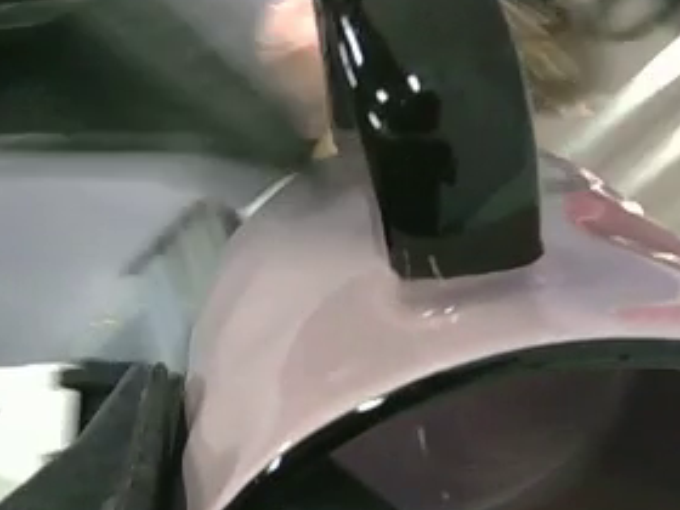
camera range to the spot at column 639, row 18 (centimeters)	52.7
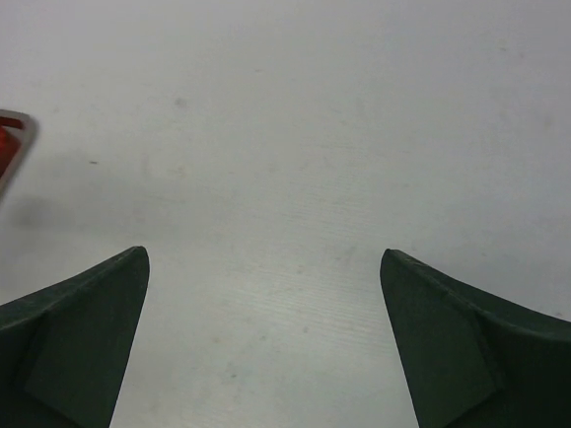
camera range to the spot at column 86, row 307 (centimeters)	9.6
